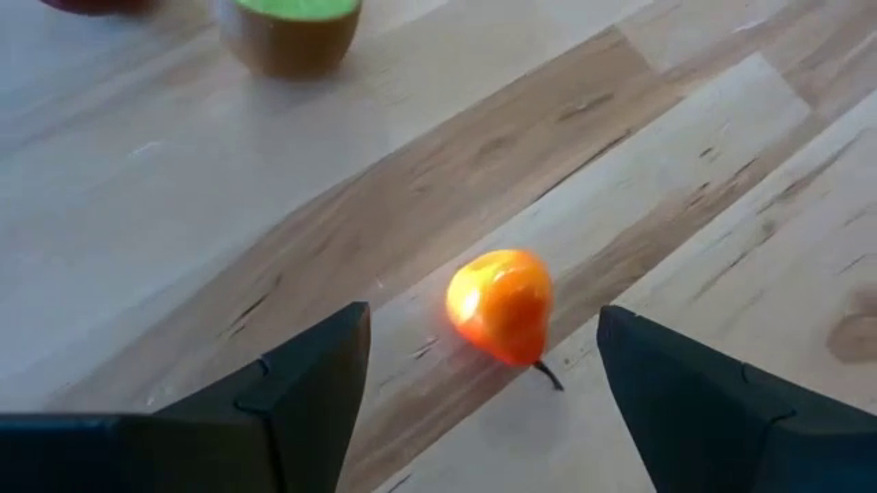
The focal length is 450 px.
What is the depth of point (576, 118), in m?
0.172
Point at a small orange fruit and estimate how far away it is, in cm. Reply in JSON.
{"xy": [500, 299], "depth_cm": 12.6}
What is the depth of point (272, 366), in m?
0.071
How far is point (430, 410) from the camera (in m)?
0.139
